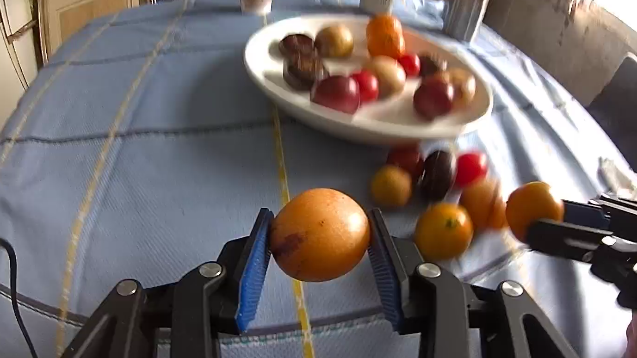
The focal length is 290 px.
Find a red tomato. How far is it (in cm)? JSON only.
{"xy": [367, 83], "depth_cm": 23.8}
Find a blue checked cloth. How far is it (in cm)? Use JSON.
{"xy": [133, 157], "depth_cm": 20.0}
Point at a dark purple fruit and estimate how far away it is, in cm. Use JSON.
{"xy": [439, 168], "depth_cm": 18.2}
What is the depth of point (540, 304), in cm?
13.2
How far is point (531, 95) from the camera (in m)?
0.354
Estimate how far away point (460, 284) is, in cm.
6.9
